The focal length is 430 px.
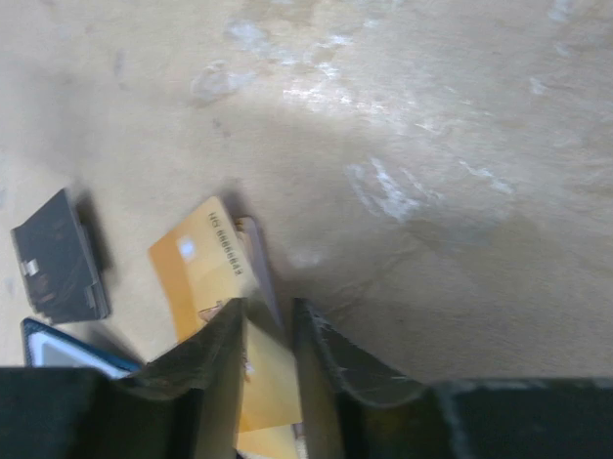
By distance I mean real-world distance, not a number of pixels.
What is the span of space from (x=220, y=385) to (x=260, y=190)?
7.9 centimetres

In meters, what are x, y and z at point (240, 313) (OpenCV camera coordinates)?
(-0.021, 0.027, 0.135)

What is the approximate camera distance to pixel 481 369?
12.0 cm

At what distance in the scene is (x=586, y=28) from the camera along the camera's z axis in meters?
0.09

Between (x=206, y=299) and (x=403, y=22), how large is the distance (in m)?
0.12

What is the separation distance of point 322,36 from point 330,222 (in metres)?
0.06

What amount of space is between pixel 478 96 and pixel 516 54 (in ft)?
0.04

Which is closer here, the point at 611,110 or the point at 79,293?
the point at 611,110

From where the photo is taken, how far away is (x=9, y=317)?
33.1 cm

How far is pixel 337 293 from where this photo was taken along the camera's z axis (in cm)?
14.2

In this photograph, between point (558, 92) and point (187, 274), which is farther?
point (187, 274)

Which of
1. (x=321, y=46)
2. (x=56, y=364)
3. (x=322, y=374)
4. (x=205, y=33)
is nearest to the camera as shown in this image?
(x=322, y=374)

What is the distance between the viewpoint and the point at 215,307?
162mm

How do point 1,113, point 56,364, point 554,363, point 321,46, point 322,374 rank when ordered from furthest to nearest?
1. point 1,113
2. point 56,364
3. point 321,46
4. point 554,363
5. point 322,374

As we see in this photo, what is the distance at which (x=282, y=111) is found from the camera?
14.2 cm

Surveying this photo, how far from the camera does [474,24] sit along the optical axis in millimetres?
106

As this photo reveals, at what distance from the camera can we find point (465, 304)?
0.12 meters

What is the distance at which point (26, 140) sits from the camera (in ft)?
0.84

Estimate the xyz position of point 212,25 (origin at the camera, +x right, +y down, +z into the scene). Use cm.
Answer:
(-3.4, -7.4, 15.2)

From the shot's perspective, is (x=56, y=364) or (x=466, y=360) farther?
(x=56, y=364)

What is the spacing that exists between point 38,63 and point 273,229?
184mm

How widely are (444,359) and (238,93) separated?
0.364 feet

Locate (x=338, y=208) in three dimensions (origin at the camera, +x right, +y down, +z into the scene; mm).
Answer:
(10, -7, 136)
